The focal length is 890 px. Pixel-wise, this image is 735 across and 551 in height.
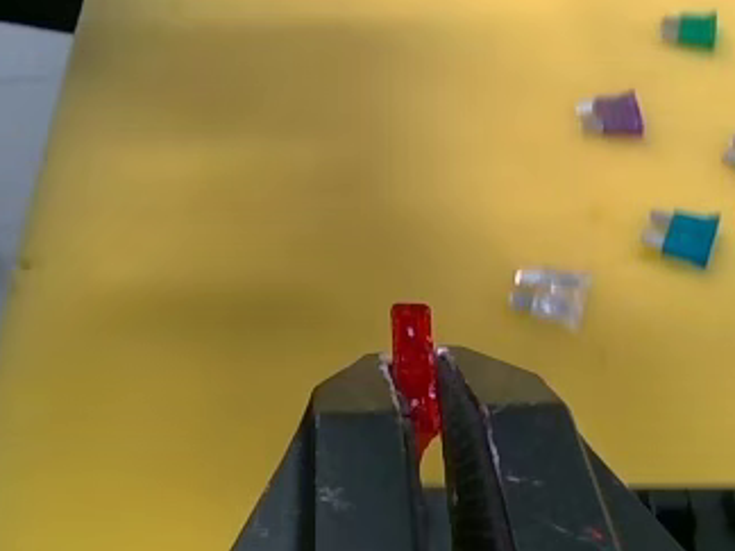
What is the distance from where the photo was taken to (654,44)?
1.041ft

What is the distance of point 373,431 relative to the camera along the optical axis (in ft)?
0.24

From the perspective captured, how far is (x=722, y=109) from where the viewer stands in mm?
291

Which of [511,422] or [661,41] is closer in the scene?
[511,422]

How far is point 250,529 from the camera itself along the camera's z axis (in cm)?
6.8

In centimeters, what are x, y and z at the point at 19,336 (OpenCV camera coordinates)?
(-8.7, 1.5, 22.0)

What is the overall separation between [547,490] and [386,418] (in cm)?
1.5

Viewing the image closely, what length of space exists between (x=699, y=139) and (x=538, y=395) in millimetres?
224

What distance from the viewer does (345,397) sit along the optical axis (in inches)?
3.12

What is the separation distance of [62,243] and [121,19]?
0.405 ft

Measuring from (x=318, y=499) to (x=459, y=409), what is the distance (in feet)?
0.07

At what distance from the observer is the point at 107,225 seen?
25.0 centimetres

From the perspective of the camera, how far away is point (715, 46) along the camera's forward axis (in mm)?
318

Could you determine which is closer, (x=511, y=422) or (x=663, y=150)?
(x=511, y=422)

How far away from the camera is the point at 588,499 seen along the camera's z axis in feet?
0.23

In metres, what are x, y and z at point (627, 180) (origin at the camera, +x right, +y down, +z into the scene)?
(0.077, -0.028, 0.265)
